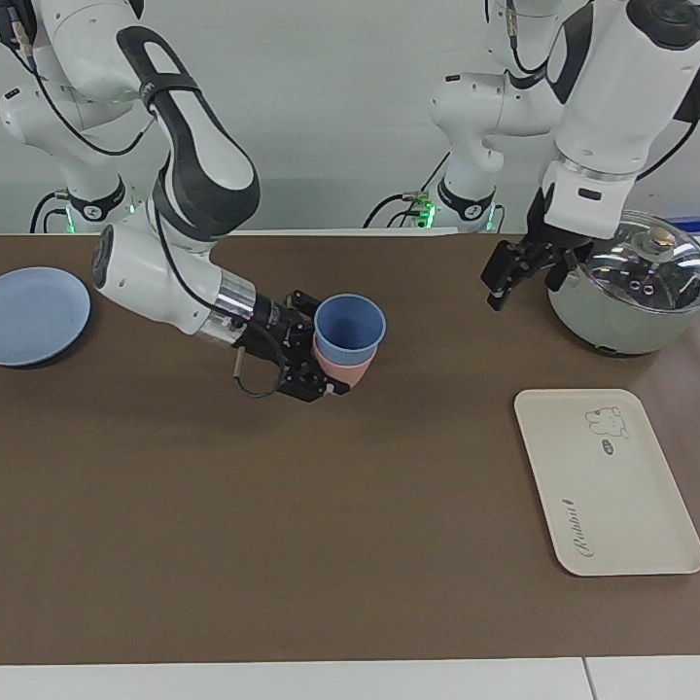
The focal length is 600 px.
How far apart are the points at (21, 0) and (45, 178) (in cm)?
117.7
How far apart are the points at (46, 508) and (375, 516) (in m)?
0.50
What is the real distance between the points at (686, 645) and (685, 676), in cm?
4.0
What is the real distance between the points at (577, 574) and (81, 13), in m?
0.97
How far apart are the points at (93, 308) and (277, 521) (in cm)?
52.6
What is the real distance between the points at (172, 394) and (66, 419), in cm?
17.7
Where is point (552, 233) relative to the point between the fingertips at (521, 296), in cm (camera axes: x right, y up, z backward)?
-1.3, 5.6, 11.7
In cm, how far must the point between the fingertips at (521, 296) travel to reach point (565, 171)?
20.6
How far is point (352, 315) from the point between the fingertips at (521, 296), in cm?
21.5
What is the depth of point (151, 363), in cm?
105.6
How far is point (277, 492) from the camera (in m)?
0.92
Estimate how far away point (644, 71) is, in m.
0.49
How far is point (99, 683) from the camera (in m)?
0.77
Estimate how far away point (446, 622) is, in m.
0.81
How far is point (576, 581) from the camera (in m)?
0.85
